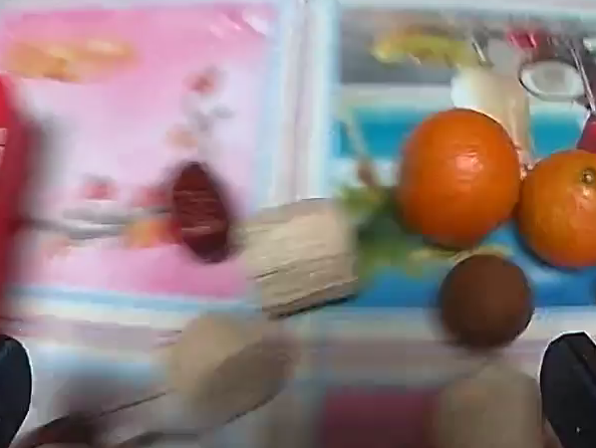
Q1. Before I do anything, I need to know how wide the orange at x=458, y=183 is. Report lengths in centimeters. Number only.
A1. 3.1

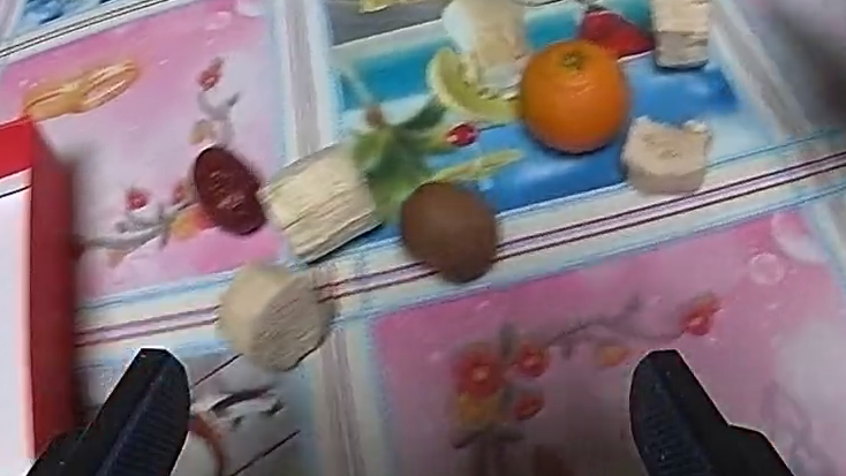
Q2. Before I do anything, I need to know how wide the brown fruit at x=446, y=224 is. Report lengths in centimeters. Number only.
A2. 2.6

